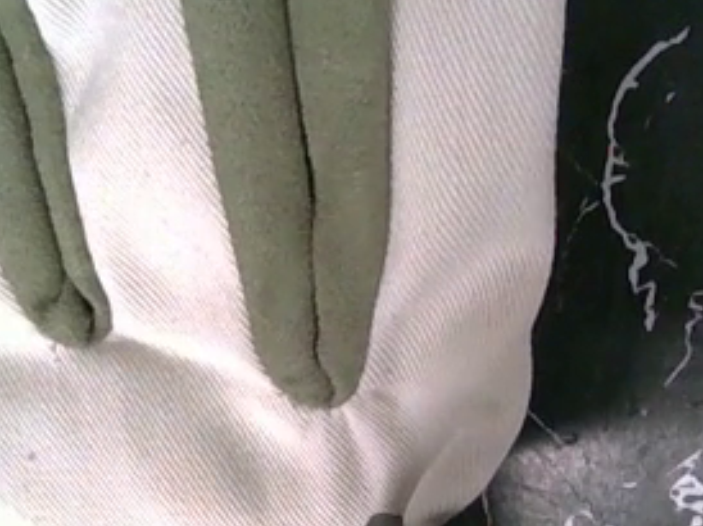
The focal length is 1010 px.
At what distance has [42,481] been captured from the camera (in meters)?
0.147

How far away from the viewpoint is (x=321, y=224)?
0.128 m

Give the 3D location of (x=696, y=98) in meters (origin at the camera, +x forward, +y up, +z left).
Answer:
(0.128, 0.021, -0.044)

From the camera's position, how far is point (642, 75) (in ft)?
0.422

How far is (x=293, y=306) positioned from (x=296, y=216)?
12 mm

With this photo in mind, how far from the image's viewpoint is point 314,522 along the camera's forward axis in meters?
0.143

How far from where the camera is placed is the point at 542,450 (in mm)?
152

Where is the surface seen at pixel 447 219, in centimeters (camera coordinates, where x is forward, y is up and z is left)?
(12.3, 0.5, -1.2)

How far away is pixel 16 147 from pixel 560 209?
0.233ft

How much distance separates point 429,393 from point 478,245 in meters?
0.023

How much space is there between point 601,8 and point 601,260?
0.108 ft

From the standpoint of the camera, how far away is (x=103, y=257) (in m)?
0.137

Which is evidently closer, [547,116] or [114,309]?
[547,116]

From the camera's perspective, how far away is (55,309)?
0.140 metres

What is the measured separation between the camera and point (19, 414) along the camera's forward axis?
0.477 ft

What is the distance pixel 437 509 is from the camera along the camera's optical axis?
135 millimetres

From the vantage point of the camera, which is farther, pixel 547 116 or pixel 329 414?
pixel 329 414

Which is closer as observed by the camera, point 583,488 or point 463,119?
point 463,119

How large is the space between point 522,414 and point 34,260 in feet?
0.225

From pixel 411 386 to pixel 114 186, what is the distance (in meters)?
0.046

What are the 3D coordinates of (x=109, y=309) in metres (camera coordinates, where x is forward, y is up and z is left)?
(0.140, -0.007, 0.033)
